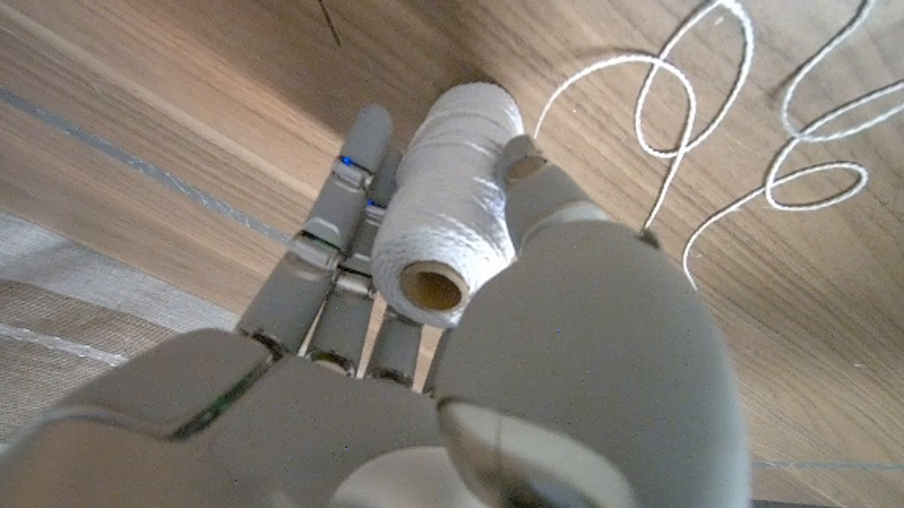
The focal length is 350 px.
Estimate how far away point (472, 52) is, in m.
0.15
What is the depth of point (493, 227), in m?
0.10
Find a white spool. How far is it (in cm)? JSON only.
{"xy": [448, 201], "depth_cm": 10.5}
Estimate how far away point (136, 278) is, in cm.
45.4
